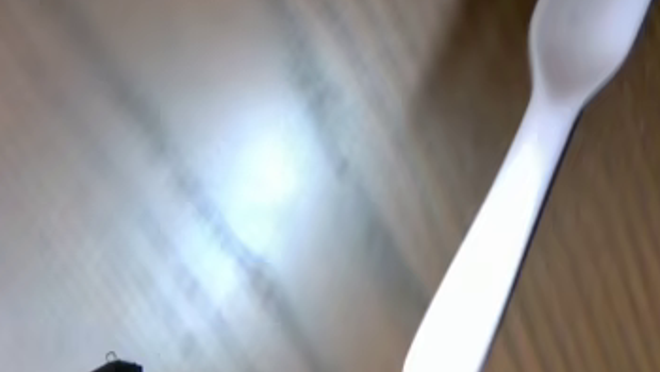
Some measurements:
measured depth of point (553,284): 17.4 centimetres
farther item, point (359,23) vs point (51,202): point (51,202)
distance camera to point (630,257): 16.6 centimetres
